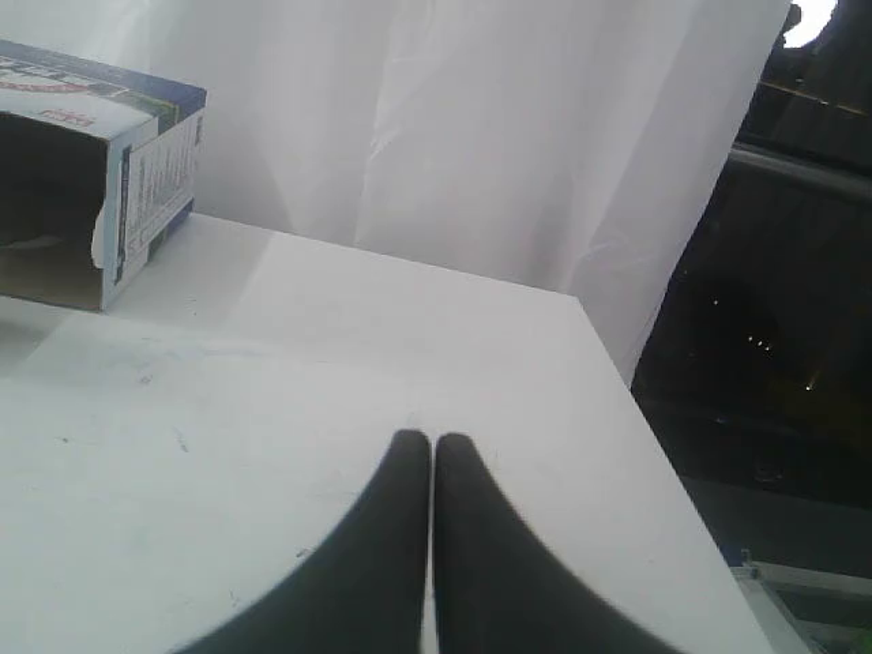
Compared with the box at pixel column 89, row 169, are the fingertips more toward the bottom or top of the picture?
bottom
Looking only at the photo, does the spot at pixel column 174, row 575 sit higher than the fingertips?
no
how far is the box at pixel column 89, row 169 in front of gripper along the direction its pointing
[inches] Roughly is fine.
14
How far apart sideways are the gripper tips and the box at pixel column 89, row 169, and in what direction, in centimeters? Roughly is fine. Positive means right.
-23
